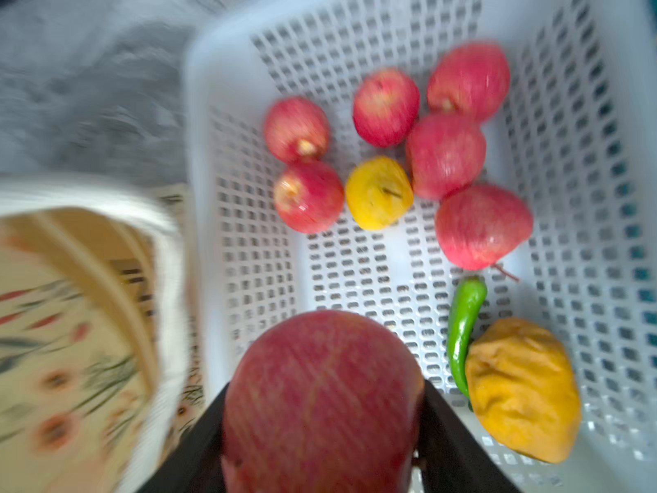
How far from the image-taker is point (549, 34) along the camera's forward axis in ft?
0.570

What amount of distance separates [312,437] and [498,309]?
0.738ft

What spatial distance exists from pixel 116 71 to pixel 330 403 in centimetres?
47.1

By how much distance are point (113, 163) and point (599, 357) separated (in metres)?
0.504

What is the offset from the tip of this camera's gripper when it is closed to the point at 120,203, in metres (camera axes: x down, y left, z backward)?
(-0.065, 0.087, -0.020)

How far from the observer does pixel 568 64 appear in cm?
16.4

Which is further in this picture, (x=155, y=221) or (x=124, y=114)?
(x=124, y=114)

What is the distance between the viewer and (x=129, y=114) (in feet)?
1.130

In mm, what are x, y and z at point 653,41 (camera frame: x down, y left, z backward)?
(-91, -155, -130)

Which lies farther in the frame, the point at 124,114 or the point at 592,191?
the point at 124,114

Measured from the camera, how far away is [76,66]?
0.370 metres

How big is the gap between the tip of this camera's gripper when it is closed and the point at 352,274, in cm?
17.5

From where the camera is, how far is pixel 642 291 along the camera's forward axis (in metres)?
0.144

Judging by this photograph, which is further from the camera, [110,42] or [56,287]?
[110,42]

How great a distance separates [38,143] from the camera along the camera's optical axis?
0.383 meters

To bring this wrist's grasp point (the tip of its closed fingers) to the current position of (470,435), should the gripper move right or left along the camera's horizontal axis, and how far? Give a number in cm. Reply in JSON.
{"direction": "right", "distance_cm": 3.4}

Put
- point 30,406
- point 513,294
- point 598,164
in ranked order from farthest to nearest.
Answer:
point 513,294, point 598,164, point 30,406

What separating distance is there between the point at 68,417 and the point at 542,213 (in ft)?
1.016

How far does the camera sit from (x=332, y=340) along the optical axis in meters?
0.075

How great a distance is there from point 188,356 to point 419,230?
0.200m

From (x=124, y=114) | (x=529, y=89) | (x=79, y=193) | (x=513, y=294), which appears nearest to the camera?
(x=79, y=193)

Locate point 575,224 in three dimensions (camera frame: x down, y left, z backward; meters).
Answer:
(-0.013, -0.157, -0.175)

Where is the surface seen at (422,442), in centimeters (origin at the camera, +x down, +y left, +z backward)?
(4.7, -2.4, -7.2)

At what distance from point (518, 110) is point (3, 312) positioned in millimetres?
336

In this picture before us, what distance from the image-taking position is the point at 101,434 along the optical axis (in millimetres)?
147

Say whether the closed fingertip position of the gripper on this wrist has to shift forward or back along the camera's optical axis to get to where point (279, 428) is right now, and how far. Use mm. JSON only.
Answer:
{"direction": "back", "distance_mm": 33}

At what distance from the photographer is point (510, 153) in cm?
22.2
